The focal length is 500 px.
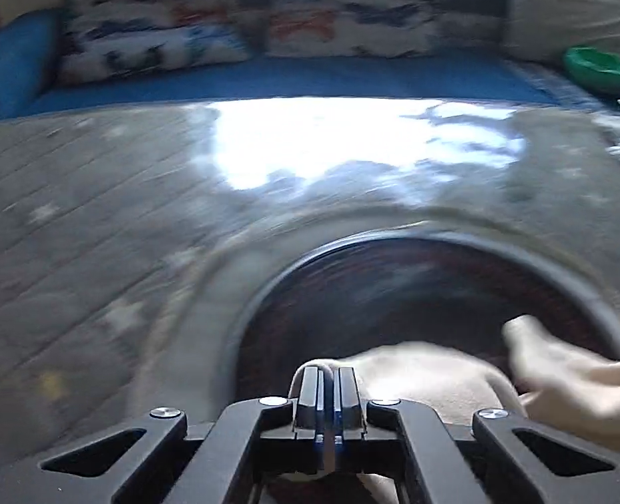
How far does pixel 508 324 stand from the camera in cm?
27.9

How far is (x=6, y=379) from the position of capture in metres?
0.24

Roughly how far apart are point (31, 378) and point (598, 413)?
0.929 feet

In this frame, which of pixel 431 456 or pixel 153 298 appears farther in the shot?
pixel 153 298

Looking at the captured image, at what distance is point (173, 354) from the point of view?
26.0 cm

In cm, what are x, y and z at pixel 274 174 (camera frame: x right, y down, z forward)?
(-2.8, -6.2, 39.3)

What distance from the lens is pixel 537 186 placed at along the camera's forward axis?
39.4 centimetres

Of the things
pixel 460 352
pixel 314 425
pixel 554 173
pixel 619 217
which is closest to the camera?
pixel 314 425

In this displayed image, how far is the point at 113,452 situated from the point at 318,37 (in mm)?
1636

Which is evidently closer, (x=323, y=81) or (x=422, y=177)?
(x=422, y=177)

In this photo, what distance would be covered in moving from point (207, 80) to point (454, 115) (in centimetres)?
103.8

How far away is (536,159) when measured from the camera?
0.43 meters

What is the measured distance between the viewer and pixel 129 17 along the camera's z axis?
1434 mm

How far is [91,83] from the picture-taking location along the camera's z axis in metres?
1.35

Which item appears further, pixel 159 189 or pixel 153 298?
pixel 159 189

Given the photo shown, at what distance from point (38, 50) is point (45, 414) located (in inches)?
57.19

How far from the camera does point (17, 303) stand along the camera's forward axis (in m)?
0.28

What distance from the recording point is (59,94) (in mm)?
1288

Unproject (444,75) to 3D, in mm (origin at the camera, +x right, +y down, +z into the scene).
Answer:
(418, -556, 1455)

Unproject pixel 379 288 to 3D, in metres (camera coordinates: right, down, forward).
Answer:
(0.043, 0.023, 0.303)

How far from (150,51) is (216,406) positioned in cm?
141.5

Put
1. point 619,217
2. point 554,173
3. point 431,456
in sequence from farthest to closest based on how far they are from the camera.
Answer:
1. point 554,173
2. point 619,217
3. point 431,456

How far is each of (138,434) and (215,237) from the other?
0.825ft
